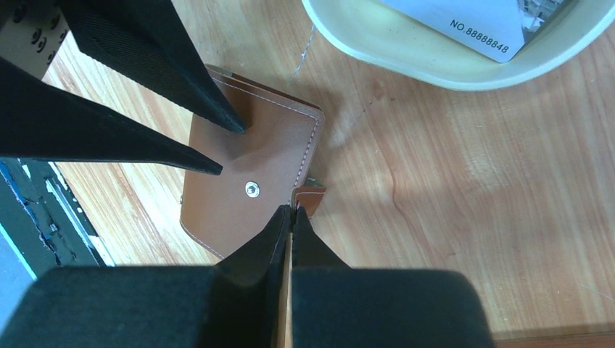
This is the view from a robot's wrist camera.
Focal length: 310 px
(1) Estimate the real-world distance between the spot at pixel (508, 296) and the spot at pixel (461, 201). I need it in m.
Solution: 0.060 meters.
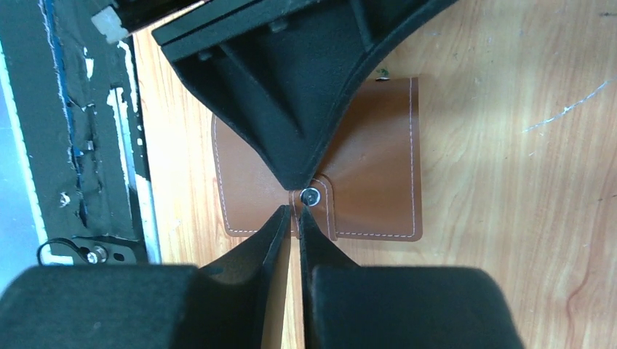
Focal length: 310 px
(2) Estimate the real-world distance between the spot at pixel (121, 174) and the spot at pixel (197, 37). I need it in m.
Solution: 0.176 meters.
